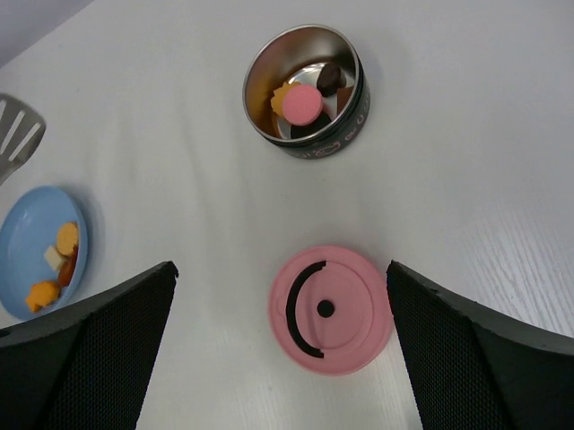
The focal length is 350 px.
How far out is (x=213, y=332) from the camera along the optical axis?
1.309 ft

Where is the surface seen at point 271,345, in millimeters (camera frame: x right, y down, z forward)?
(-16, 134, 368)

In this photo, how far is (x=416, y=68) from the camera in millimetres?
350

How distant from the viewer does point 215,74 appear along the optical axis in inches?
17.90

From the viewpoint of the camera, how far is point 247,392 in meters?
0.371

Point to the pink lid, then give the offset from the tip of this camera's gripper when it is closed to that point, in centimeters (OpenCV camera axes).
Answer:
(331, 310), offset (4.6, 6.7, 18.3)

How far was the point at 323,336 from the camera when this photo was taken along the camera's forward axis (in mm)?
332

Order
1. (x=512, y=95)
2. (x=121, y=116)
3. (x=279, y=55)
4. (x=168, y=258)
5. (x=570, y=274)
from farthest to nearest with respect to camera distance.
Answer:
(x=121, y=116)
(x=168, y=258)
(x=279, y=55)
(x=512, y=95)
(x=570, y=274)

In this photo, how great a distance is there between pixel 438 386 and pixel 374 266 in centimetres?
23.8

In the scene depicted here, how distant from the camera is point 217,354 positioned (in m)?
0.393

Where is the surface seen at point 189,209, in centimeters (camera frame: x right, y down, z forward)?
(-12.1, -1.1, 43.8)

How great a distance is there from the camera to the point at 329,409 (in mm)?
335

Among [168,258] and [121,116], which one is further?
[121,116]

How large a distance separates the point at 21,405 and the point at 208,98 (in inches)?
17.20

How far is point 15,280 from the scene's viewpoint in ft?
1.787

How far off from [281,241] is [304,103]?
0.484 ft

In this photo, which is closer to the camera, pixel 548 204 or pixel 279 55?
pixel 548 204

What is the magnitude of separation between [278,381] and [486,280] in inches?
8.71
